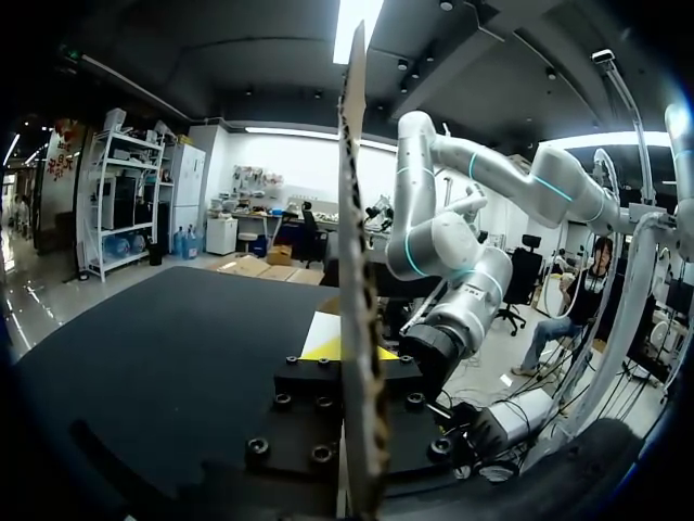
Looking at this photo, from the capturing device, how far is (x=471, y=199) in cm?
125.8

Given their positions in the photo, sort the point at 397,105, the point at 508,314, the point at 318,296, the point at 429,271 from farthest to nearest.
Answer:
the point at 397,105, the point at 508,314, the point at 318,296, the point at 429,271

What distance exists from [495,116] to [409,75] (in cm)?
188.3

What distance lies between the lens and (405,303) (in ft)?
6.112

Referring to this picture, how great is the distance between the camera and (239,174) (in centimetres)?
451.4

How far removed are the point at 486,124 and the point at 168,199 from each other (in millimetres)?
6139

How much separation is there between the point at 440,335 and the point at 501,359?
207.3 cm

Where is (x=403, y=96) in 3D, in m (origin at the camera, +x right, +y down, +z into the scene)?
(0.897, -2.596, 3.032)

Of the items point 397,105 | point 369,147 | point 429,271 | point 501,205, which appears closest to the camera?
point 429,271

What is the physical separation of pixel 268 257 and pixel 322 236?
3.664 feet

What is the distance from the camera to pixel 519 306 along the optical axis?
10.228ft

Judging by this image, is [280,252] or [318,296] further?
[280,252]

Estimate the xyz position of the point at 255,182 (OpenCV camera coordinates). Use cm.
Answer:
(-207.0, -157.7, 459.0)

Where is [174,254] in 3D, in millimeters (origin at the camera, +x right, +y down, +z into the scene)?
(-2993, 3, 3083)

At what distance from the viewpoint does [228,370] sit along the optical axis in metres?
0.278

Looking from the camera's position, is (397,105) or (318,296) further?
(397,105)

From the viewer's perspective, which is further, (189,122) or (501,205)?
(501,205)

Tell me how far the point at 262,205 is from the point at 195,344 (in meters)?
4.782

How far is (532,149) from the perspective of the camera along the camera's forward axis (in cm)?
319.8

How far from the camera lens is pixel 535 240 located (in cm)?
223.9

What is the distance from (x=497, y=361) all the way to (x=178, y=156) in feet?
16.960

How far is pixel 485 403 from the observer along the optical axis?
1.081 metres

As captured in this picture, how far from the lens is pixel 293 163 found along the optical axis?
464.6cm
